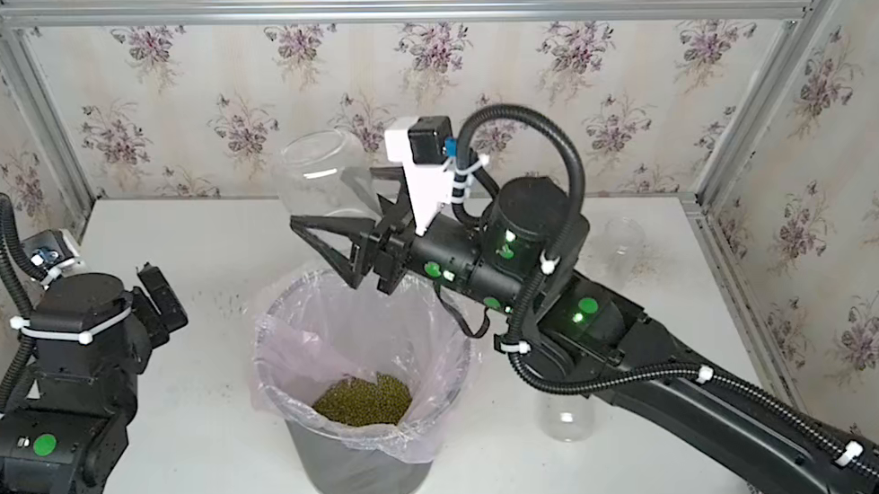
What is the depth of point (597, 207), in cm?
125.0
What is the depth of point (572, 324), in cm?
51.0
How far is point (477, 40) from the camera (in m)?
1.056
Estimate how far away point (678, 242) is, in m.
1.198
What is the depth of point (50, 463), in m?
0.454
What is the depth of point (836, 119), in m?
0.961
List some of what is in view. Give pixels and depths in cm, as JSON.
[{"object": "green mung beans pile", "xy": [379, 399], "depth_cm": 92.5}]
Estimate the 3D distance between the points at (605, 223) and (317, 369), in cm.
51.6
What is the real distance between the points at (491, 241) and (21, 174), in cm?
88.7
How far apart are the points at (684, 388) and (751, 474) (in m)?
0.075
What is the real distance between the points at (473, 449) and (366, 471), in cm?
20.1
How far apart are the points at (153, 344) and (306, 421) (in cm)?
16.9
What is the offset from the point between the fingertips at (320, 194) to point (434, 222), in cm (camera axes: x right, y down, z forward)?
10.0, 2.8, -4.4
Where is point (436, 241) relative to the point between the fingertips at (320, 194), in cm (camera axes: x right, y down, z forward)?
10.2, 4.4, -4.9
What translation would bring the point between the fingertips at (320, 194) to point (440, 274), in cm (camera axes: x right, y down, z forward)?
10.6, 7.2, -4.4
